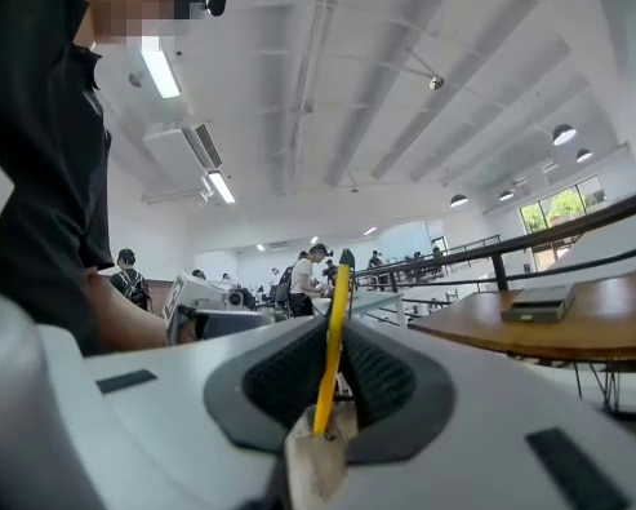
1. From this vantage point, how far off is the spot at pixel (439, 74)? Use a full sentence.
The distance between the lens and the spot at pixel (439, 74) is 2.05 m.
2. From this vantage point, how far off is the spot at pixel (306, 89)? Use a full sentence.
The distance between the lens and the spot at pixel (306, 89) is 2.04 m.
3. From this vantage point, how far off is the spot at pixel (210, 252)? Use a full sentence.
The distance between the lens and the spot at pixel (210, 252) is 5.30 m.
